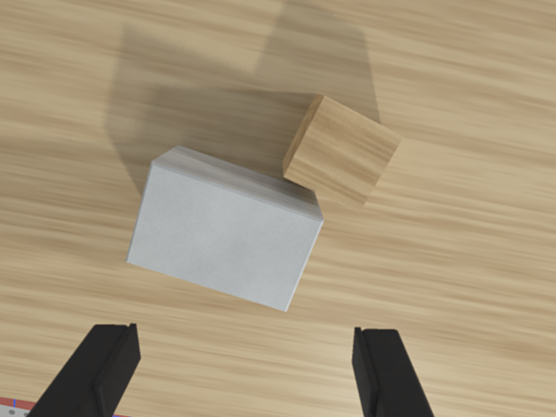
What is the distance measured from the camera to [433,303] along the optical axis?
249 mm

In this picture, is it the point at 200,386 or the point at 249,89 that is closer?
the point at 249,89

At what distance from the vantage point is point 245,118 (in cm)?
21.5

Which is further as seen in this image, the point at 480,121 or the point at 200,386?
the point at 200,386

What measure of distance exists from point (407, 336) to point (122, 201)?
0.20m

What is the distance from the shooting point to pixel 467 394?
0.27 meters

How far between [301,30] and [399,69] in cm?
5.5

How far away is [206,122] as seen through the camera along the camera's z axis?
0.22 meters

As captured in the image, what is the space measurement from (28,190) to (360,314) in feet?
0.69

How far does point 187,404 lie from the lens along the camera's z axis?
0.27 meters

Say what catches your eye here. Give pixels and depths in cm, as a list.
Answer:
- block [225,227]: 17.9 cm
- cube [339,152]: 18.1 cm

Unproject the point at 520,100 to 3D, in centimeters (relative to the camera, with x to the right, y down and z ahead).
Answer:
(13.0, -5.8, 21.3)

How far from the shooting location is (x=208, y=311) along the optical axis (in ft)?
0.82

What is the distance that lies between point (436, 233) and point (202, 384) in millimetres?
181

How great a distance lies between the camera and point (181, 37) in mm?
203

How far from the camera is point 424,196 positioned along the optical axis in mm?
228

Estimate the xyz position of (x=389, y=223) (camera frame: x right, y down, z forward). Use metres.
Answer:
(0.065, 0.009, 0.233)

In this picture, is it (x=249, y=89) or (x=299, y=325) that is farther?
(x=299, y=325)
